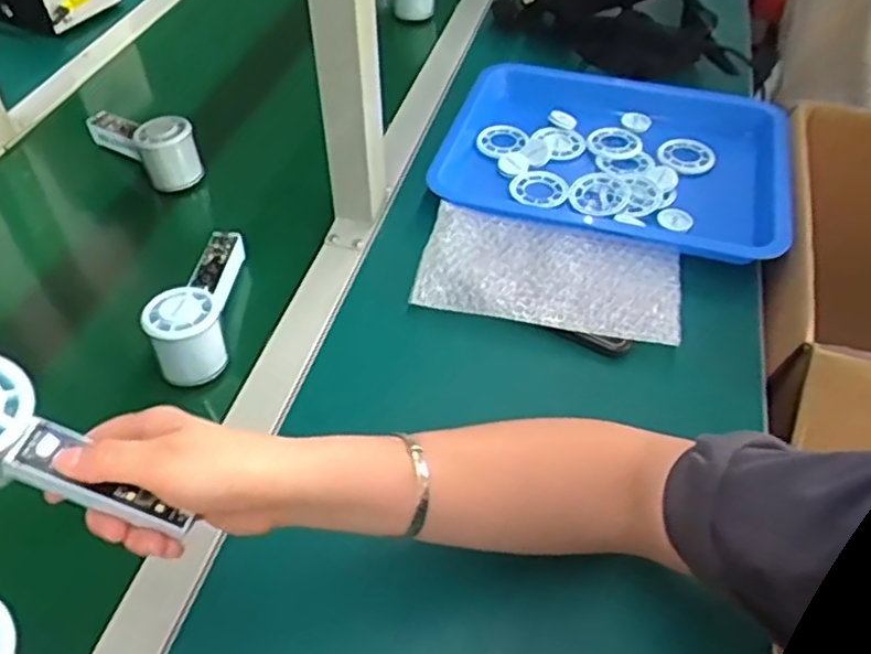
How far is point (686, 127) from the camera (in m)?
0.758
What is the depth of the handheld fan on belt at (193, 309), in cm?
61.5
